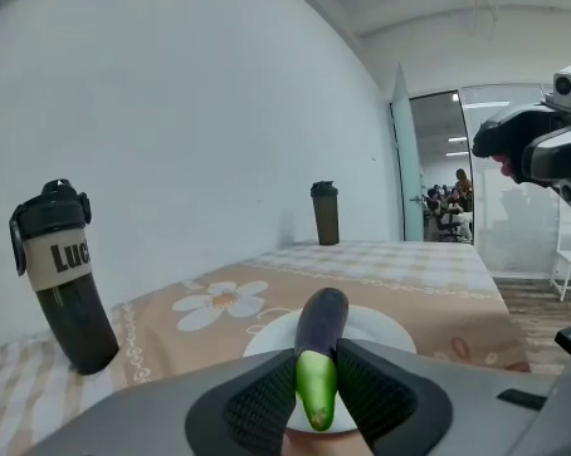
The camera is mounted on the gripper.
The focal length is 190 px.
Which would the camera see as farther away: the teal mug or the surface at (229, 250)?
I don't see a teal mug.
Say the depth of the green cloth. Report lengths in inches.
I can't find the green cloth in this picture.
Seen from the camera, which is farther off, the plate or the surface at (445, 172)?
The surface at (445, 172)
